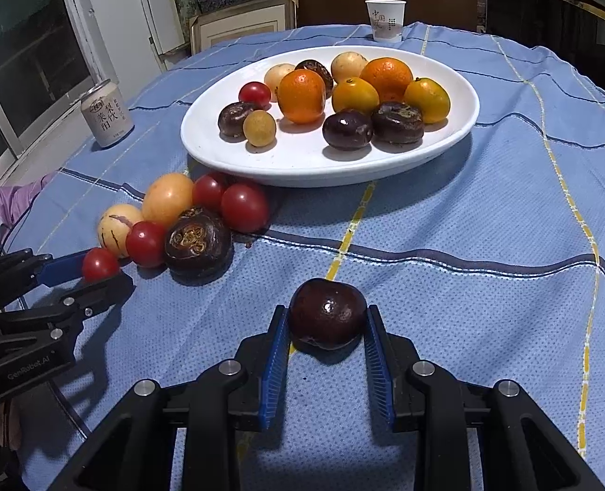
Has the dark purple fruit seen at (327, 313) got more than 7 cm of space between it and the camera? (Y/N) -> Y
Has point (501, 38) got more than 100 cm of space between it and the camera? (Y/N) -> N
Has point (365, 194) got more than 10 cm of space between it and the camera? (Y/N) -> Y
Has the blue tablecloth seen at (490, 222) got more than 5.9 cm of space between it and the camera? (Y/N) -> Y
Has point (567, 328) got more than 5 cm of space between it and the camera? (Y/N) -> Y
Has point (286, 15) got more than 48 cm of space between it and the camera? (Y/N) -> Y
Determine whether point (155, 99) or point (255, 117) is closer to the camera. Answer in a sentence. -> That would be point (255, 117).
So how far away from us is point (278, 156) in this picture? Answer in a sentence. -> It's about 20.7 cm away.
